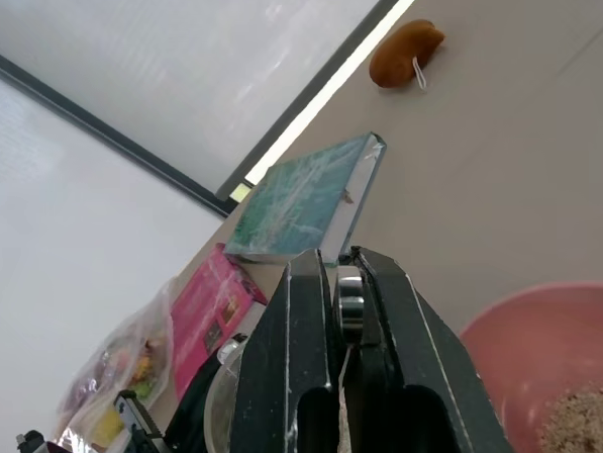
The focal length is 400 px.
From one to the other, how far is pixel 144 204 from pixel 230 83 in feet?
1.150

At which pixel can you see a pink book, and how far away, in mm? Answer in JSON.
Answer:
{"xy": [204, 313], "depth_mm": 549}

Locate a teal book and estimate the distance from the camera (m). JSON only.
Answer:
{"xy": [300, 204], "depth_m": 0.506}

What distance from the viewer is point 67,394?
675 mm

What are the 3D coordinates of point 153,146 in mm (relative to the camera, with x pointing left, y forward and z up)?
(336, 886, 182)

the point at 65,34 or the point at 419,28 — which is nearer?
the point at 419,28

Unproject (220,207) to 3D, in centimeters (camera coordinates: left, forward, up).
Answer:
(19.5, 95.0, 4.5)

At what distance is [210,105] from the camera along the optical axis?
2.774 feet

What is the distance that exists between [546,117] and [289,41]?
581mm

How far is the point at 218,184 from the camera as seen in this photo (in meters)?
0.935

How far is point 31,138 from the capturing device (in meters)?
0.831

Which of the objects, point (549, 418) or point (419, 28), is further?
point (419, 28)

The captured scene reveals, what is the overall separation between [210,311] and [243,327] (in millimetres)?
87

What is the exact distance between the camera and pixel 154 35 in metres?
0.770

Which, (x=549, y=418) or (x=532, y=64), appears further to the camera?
(x=532, y=64)

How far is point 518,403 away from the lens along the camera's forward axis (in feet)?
0.693

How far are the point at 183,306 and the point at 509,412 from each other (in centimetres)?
51.5

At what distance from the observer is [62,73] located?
80.5 centimetres

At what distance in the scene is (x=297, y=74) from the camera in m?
0.816
